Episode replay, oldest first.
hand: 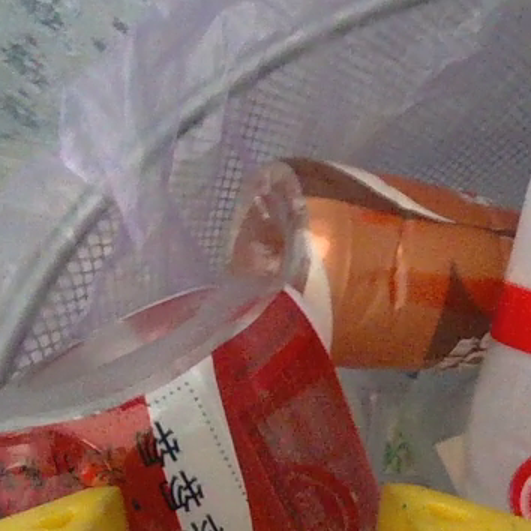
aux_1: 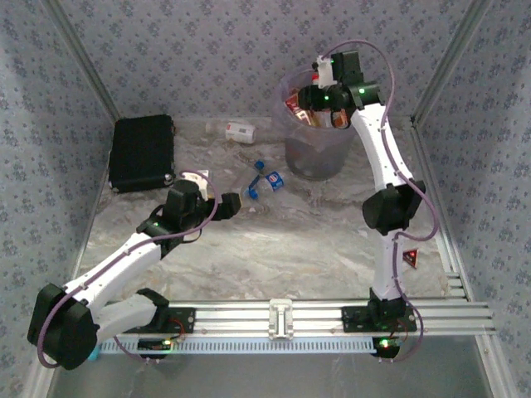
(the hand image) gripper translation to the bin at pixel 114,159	3.4 cm left, then 4.0 cm up, then 7.9 cm forward
